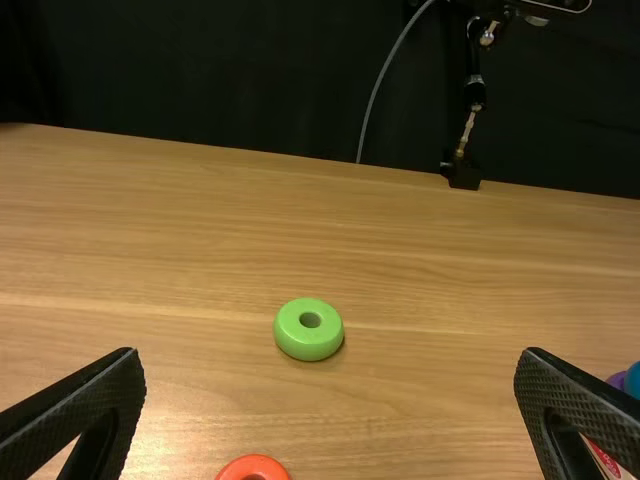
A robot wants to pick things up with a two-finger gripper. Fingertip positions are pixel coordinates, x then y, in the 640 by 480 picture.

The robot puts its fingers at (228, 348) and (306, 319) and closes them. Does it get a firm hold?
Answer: No

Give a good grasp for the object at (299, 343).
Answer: [[259, 326], [355, 344]]

